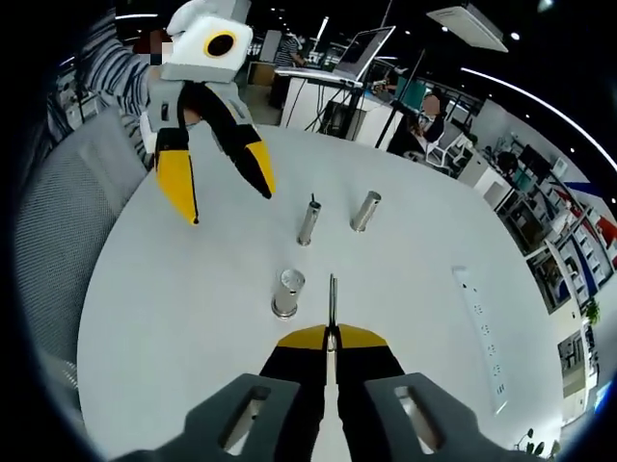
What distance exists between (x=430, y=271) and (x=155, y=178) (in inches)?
19.44

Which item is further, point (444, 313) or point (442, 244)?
point (442, 244)

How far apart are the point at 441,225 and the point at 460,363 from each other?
30.2 cm

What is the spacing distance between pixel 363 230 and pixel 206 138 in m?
0.40

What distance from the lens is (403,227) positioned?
0.35 metres

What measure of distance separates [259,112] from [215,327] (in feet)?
10.81

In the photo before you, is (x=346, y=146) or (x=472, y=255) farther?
(x=346, y=146)

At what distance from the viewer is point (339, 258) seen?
263 millimetres

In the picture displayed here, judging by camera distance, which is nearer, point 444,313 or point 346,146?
point 444,313

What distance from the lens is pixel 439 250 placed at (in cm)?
34.1

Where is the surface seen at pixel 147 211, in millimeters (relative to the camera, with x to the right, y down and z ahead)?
(-253, -36, 213)

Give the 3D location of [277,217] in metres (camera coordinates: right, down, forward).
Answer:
(-0.062, -0.026, 0.279)

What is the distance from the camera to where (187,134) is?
0.343 ft

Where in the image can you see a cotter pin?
(333, 299)

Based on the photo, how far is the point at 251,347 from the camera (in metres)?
0.16

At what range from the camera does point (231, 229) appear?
0.795 ft

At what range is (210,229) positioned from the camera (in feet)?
0.76

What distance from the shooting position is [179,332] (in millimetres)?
144
